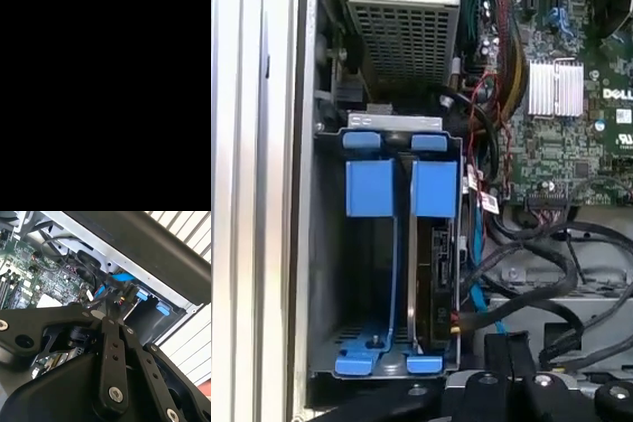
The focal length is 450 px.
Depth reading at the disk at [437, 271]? 8.3 inches
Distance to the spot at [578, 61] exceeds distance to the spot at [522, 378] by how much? 8.6 inches
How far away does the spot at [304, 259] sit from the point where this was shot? 7.8 inches
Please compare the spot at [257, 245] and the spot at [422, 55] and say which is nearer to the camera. the spot at [422, 55]
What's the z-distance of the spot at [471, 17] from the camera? 12.7 inches
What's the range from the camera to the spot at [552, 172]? 13.6 inches
